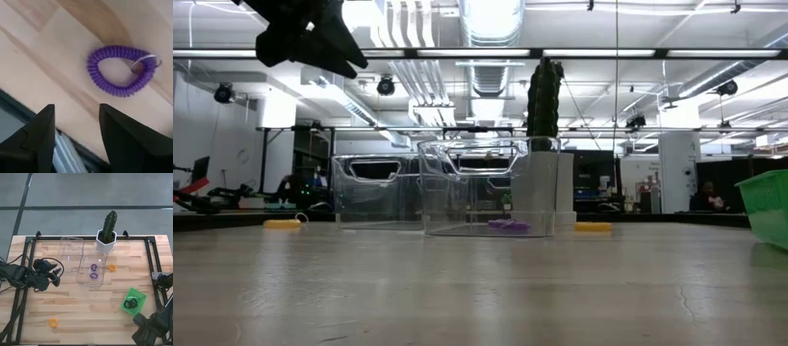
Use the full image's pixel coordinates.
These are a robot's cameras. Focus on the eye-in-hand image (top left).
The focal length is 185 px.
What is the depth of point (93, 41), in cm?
14.8
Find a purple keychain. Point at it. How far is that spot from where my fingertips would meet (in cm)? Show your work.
Where the fingertips would meet: at (81, 113), depth ≈ 10.9 cm
Purple keychain: at (121, 71), depth ≈ 15.4 cm
Forward = object depth - fingertip depth = 15.4 - 10.9 = 4.5 cm
Right of the fingertips ≈ 3.8 cm
Down from the fingertips ≈ -2.7 cm
Total distance = √(forward² + right² + down²) = √(4.5² + 3.8² + (-2.7)²) = 6.5 cm
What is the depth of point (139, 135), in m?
0.069
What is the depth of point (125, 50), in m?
0.143
